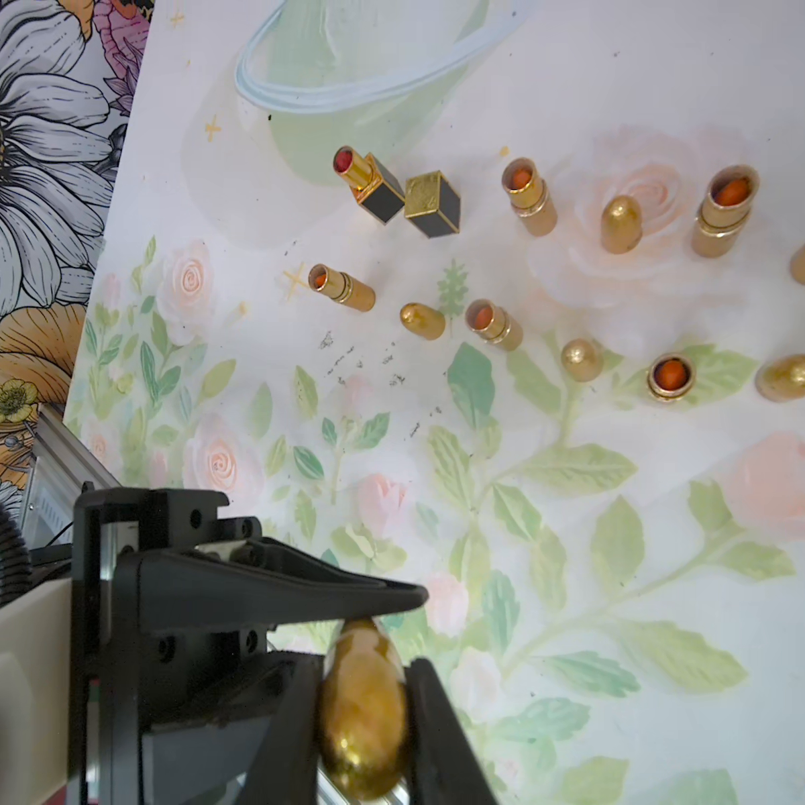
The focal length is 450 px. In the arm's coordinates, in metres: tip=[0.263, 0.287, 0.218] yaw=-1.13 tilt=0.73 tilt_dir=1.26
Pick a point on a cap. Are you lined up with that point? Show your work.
Cap: at (361, 717)
Where the gripper would land if lowered vertically: (365, 678)
Gap right in the picture ≈ 0.006 m
Gap up in the picture ≈ 0.001 m
Picture right, in the arm's axes = (cos(yaw), sin(yaw)) = (cos(-1.13), sin(-1.13)) = (0.427, -0.904)
Picture up, in the arm's axes = (-sin(yaw), cos(yaw)) = (0.904, 0.427)
Move = gap right · picture right + gap up · picture up = 0.006 · (0.427, -0.904) + 0.001 · (0.904, 0.427) = (0.003, -0.005) m
Target = tip + move = (0.263, 0.287) + (0.003, -0.005) = (0.266, 0.282) m
Distance to move = √(0.003² + (-0.005)²) = 0.006 m
Lined up (within 0.02 m)? 0.006 < 0.02, so yes
